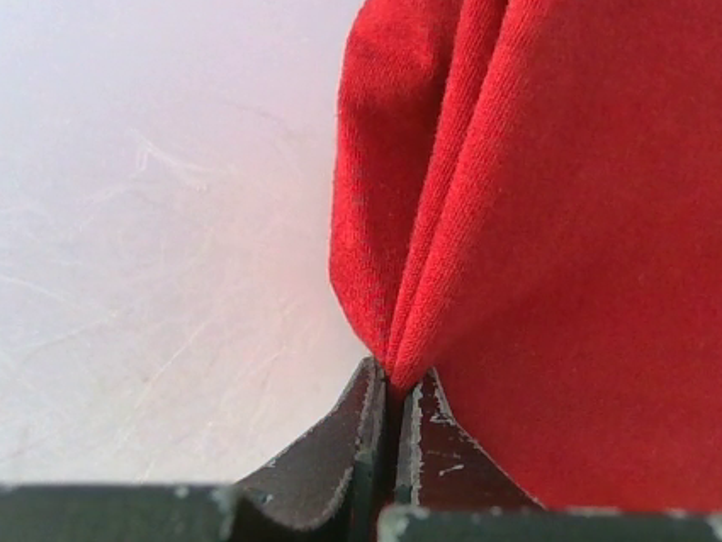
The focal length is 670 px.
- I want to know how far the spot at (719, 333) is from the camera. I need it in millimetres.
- 179 mm.
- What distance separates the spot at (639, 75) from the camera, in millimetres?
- 142 mm.
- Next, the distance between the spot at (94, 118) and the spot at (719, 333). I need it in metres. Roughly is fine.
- 0.29 m.
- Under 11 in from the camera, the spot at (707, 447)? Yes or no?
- Yes.
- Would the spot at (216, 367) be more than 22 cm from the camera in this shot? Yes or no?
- Yes.
